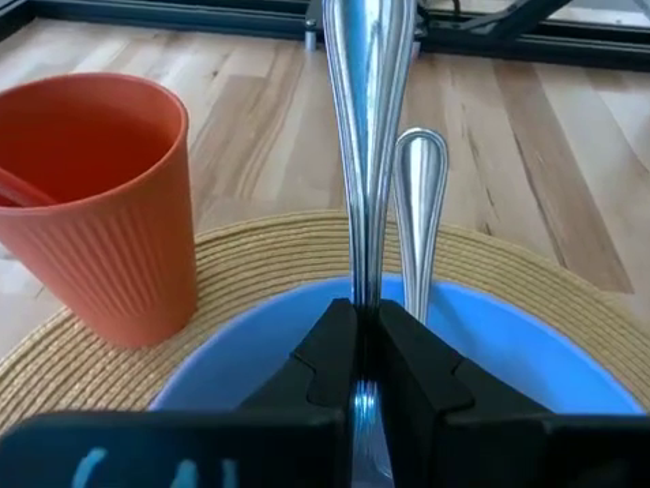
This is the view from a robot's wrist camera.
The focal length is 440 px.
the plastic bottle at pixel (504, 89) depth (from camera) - not in this picture
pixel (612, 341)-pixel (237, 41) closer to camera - pixel (612, 341)
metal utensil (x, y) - (365, 122)
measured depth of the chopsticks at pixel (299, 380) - not in frame
